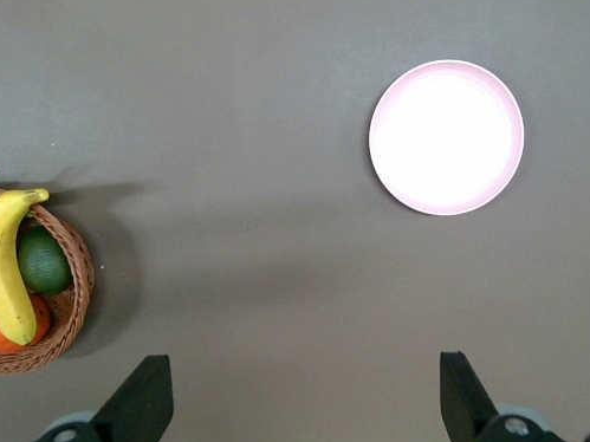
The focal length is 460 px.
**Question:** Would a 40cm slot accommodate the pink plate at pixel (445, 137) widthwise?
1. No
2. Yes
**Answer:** 2

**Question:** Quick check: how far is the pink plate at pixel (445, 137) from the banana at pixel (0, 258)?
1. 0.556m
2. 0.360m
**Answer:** 1

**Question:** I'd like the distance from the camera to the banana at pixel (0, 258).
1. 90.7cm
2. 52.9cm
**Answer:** 2

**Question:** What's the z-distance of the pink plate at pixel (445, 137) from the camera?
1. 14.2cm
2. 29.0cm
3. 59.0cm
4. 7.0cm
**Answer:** 3

